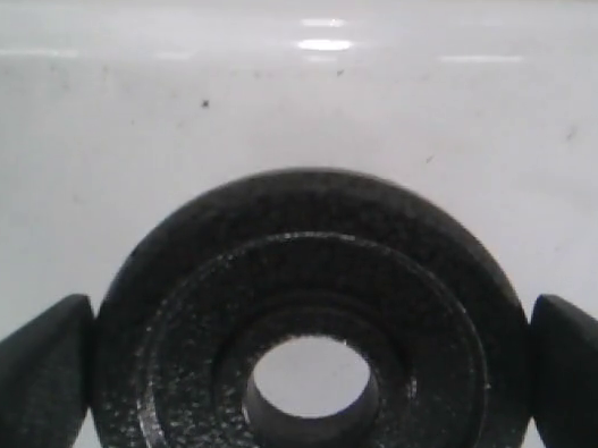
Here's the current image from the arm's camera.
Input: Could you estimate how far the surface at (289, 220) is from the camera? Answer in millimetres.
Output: approx. 89 mm
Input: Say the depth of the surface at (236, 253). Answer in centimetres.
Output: approx. 9.1 cm
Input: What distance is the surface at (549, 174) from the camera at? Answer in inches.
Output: approx. 6.7 in
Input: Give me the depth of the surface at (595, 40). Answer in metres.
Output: approx. 0.156 m
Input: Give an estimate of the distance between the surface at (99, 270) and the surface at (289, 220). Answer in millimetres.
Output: approx. 110 mm
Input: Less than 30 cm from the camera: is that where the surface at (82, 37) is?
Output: yes
